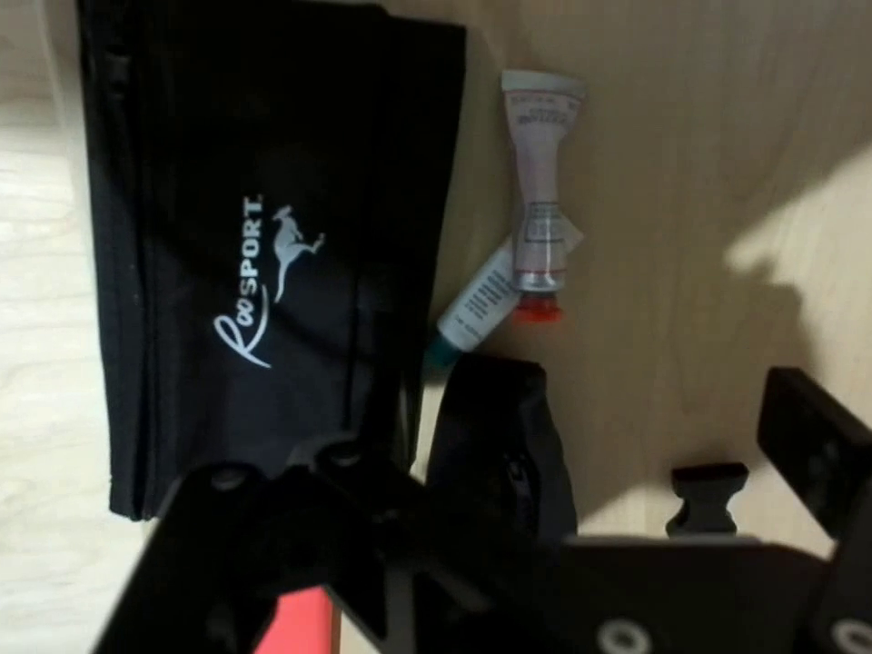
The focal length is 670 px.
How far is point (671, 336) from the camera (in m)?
0.276
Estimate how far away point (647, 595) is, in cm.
8.6
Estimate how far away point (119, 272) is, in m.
0.209
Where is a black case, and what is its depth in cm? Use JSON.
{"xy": [271, 107], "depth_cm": 19.7}
